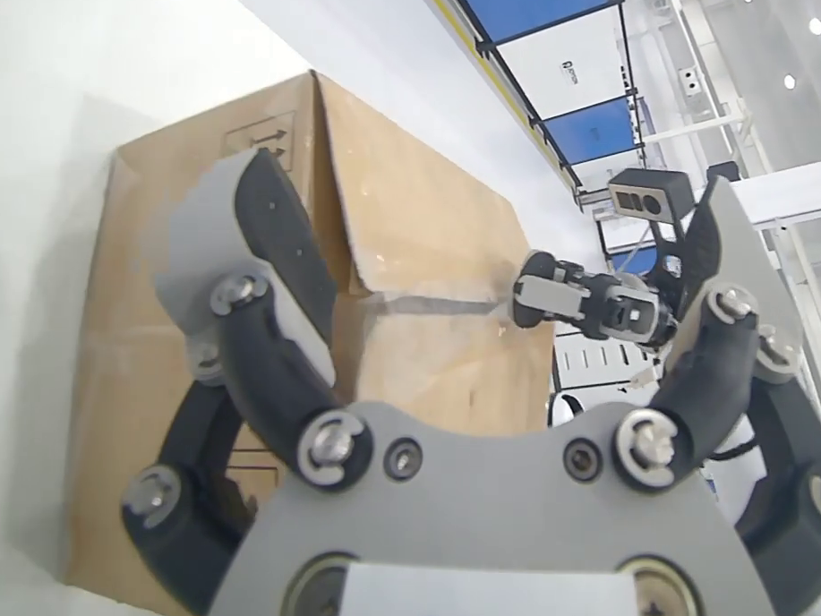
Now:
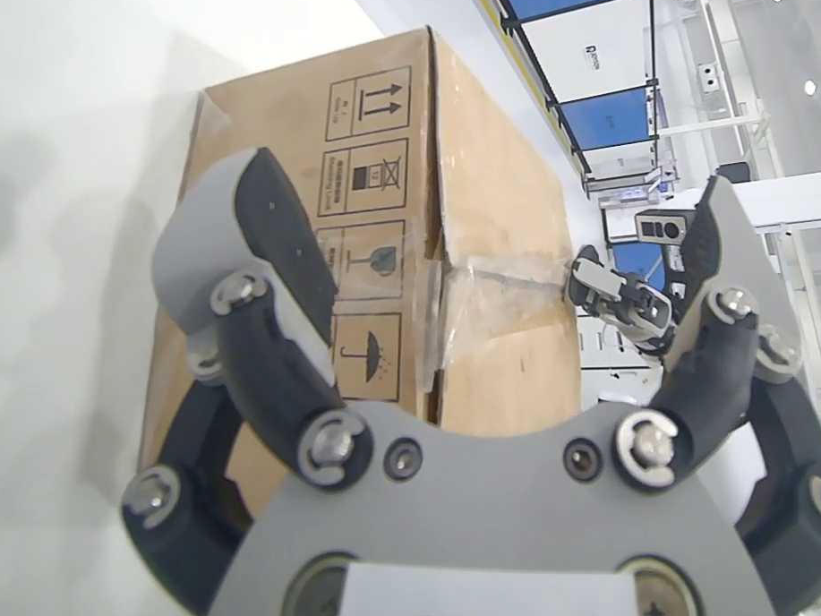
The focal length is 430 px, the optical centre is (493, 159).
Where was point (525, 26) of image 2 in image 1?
[501, 48]
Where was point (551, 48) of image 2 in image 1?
[528, 67]
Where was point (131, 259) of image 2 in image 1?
[43, 321]
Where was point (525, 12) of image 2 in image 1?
[500, 35]
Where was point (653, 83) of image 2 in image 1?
[632, 92]
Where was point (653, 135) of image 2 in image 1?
[639, 143]
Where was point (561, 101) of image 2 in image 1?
[544, 118]
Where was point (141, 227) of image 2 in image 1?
[52, 289]
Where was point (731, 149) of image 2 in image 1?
[719, 149]
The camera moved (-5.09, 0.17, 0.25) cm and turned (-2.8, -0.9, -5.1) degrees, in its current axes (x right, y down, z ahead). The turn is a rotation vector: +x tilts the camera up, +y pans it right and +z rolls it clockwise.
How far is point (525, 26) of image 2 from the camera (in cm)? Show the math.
Match in image 1: (501, 48)
Lens distortion: small
Without the rotation = (501, 48) rotated by (2.8, 0.9, 5.1) degrees = (519, 27)
Disparity in x = 519 - 525 = -6 px, too small to triangulate
Estimated depth ≈ 335.6 cm
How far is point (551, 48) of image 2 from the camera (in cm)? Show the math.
Match in image 1: (528, 67)
Lens distortion: small
Without the rotation = (528, 67) rotated by (2.8, 0.9, 5.1) degrees = (544, 48)
Disparity in x = 544 - 551 = -7 px, too small to triangulate
Estimated depth ≈ 362.6 cm
